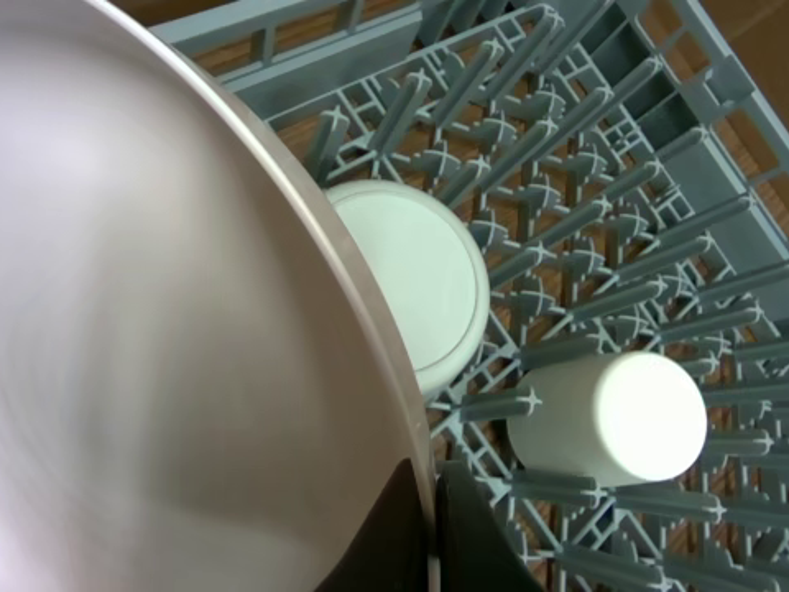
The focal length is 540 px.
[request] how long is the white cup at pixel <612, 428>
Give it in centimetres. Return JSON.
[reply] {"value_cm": 10}
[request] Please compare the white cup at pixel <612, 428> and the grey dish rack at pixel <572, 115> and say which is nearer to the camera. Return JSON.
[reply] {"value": "white cup"}
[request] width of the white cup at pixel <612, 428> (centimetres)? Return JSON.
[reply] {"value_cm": 6}
